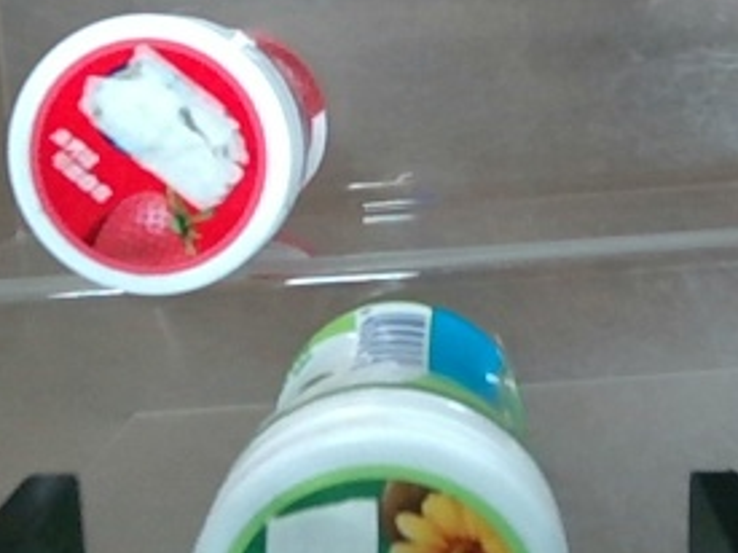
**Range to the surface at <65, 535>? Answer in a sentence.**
Looking through the camera, the surface at <65, 535> is about 14.5 centimetres away.

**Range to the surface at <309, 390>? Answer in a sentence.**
Looking through the camera, the surface at <309, 390> is about 17.7 centimetres away.

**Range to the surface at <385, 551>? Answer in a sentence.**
Looking through the camera, the surface at <385, 551> is about 14.5 centimetres away.

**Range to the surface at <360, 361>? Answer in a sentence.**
Looking through the camera, the surface at <360, 361> is about 18.9 centimetres away.

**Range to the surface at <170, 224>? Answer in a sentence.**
Looking through the camera, the surface at <170, 224> is about 20.2 centimetres away.

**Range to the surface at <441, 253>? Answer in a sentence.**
Looking through the camera, the surface at <441, 253> is about 22.5 centimetres away.

